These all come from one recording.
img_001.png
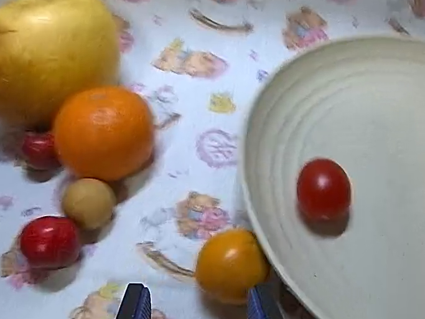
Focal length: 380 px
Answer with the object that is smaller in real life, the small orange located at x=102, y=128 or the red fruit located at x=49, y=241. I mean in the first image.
The red fruit
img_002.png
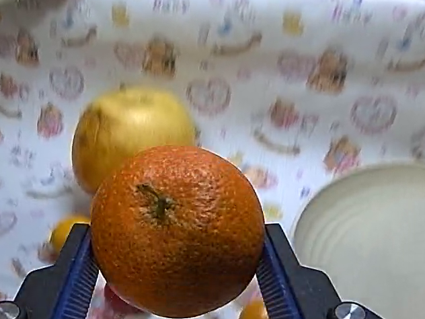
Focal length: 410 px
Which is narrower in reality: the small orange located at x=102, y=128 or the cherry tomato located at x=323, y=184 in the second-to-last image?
The cherry tomato
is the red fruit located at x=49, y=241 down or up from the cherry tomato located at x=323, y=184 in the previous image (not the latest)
Down
